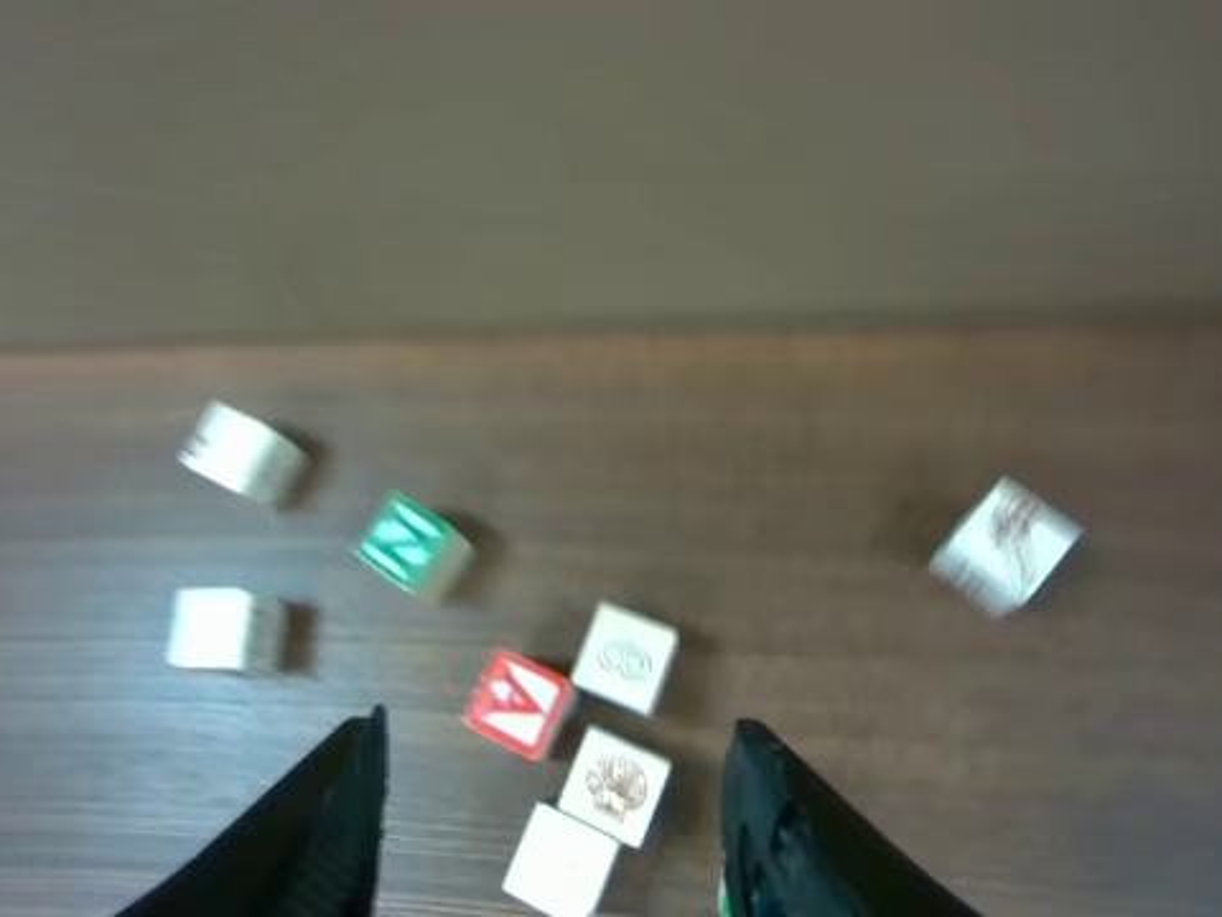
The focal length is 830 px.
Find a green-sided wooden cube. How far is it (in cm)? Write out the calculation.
Position in the image: (413, 546)
Edges: (373, 523), (456, 574)
Apparent size = √((456 - 373)² + (574 - 523)²) = 97 px
Actual size ≈ 3.9 cm
Depth = focal length × actual size / apparent size = 830 × 3.9 / 97 = 33.4 cm
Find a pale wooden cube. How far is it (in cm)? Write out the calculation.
Position in the image: (238, 454)
Edges: (197, 429), (293, 482)
Apparent size = √((293 - 197)² + (482 - 429)²) = 110 px
Actual size ≈ 4.7 cm
Depth = focal length × actual size / apparent size = 830 × 4.7 / 110 = 35.5 cm
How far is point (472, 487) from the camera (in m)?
0.366
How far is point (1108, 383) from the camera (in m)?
0.335
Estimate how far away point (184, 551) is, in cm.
37.8
